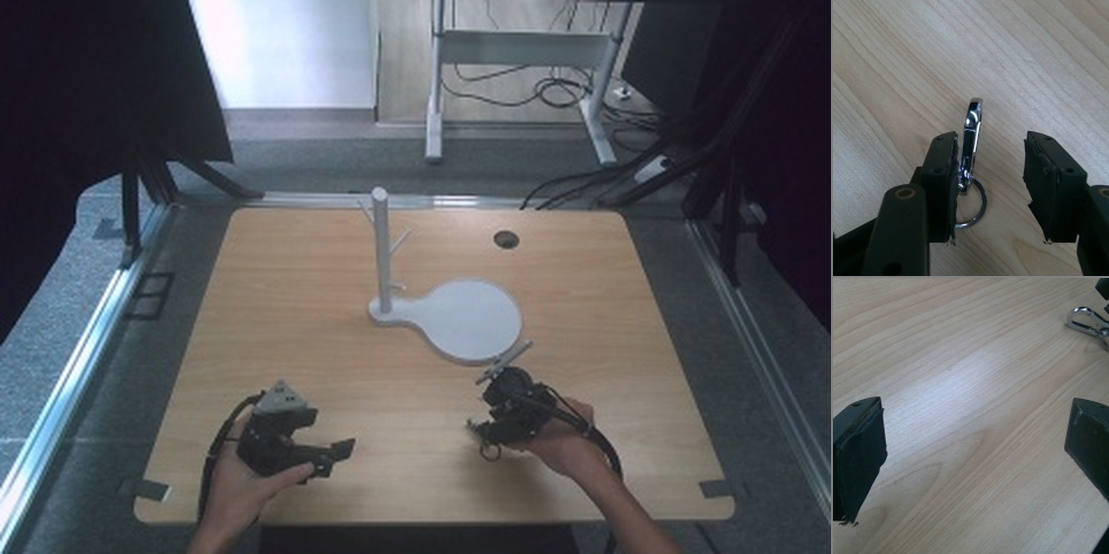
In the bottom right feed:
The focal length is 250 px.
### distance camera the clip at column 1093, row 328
~10.0 inches.

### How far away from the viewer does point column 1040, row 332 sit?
~9.3 inches.

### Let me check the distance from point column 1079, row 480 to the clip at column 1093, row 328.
~6.3 inches.

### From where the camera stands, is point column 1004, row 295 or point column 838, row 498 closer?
Point column 838, row 498.

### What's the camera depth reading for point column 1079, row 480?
~7.0 inches.

